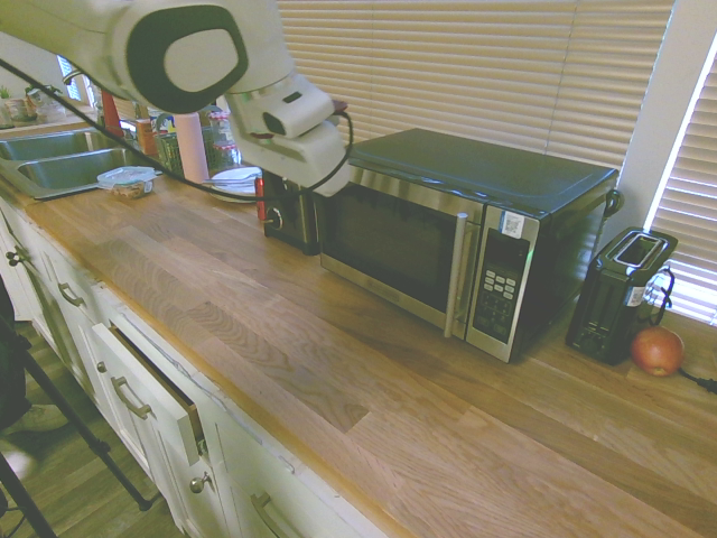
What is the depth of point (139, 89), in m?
0.383
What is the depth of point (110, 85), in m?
0.437
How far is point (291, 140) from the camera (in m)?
0.468
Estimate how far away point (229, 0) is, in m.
0.400
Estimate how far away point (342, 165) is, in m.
0.494
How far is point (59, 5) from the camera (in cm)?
40.6
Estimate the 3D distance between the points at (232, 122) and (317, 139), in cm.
16.8
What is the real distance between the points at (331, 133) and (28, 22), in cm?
28.7
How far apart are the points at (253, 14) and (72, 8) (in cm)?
17.0
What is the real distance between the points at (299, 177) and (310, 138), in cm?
7.1
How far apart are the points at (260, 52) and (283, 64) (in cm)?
3.0
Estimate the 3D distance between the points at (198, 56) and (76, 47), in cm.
14.3
